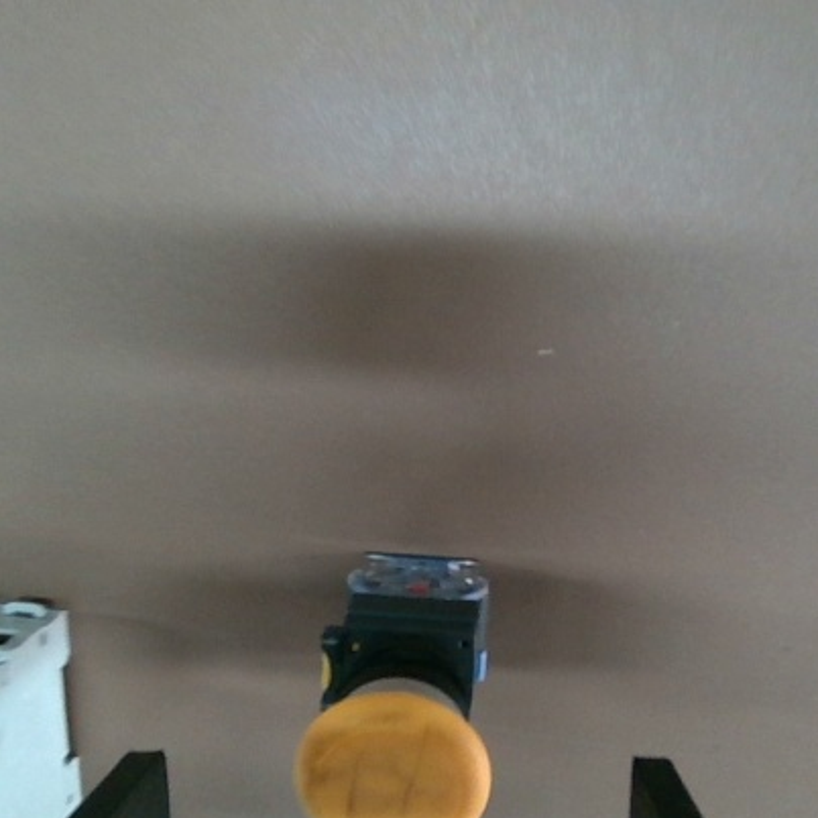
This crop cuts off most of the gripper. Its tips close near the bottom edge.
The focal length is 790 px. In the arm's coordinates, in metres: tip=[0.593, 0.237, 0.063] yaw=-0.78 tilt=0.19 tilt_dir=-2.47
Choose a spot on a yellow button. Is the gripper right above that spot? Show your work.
Yellow button: at (393, 770)
Spot straight below the gripper: (407, 778)
Error right in the image ≈ -0.001 m
Error up in the image ≈ 0.008 m
Image right, in the arm's axes = (cos(yaw), sin(yaw)) = (cos(-0.78), sin(-0.78)) = (0.711, -0.703)
Image up, in the arm's axes = (-sin(yaw), cos(yaw)) = (0.703, 0.711)
Move = error right × image right + error up × image up = -0.001 × (0.711, -0.703) + 0.008 × (0.703, 0.711) = (0.005, 0.006) m
Goal = tip + move = (0.593, 0.237) + (0.005, 0.006) = (0.598, 0.243) m
Length of the move = √(0.005² + 0.006²) = 0.008 m
Lined up (within 0.02 m)? 0.008 < 0.02, so yes
